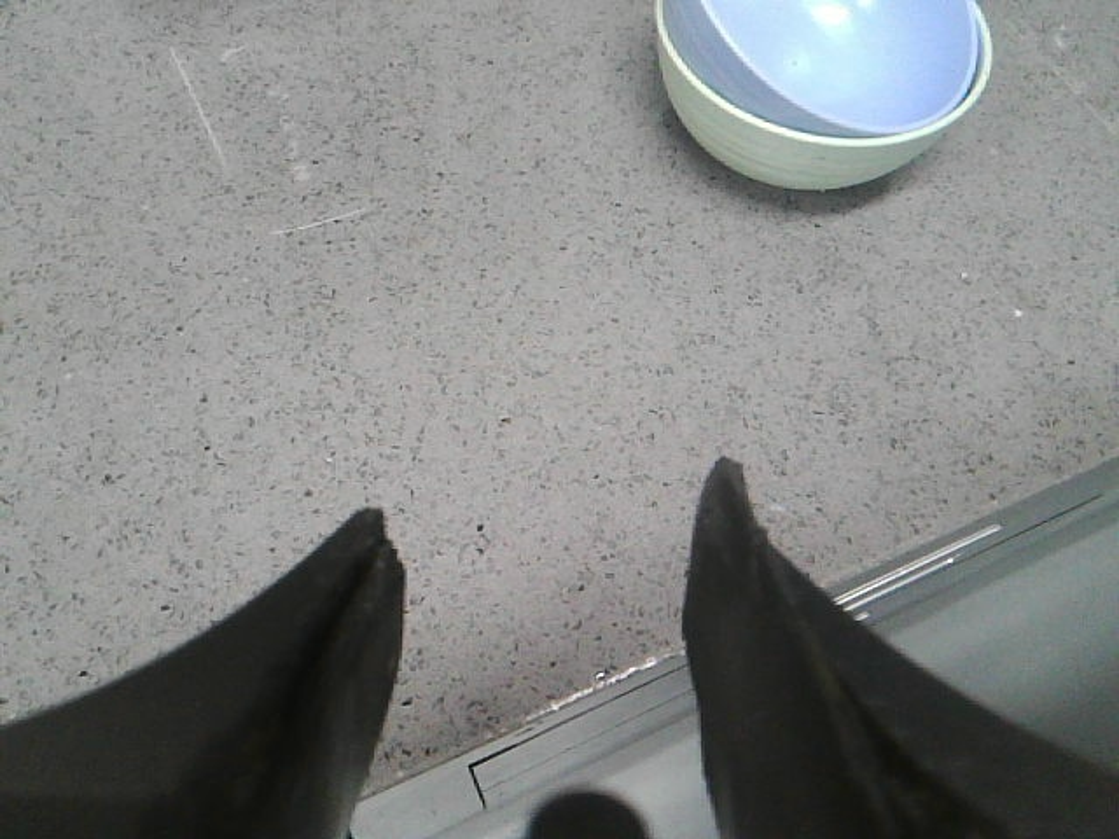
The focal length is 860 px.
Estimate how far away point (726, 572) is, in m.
0.111
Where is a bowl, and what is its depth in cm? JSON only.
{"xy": [841, 69], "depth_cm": 39.7}
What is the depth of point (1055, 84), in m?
0.413
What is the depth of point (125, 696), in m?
0.071
